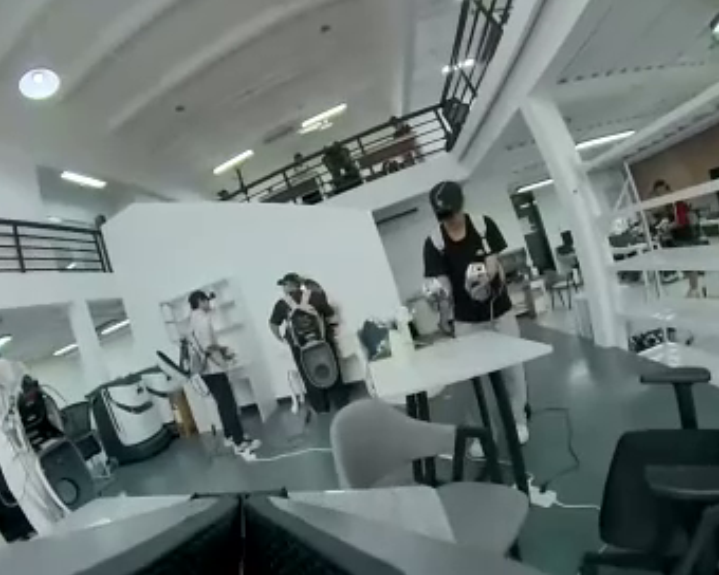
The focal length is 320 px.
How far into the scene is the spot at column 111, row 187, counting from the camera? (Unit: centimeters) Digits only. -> 525.0
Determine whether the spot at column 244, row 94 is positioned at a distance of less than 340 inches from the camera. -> Yes
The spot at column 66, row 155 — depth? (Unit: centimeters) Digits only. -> 403.3
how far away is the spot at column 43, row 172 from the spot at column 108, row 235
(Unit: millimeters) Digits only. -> 1974
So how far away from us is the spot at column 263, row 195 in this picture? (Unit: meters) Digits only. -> 5.960
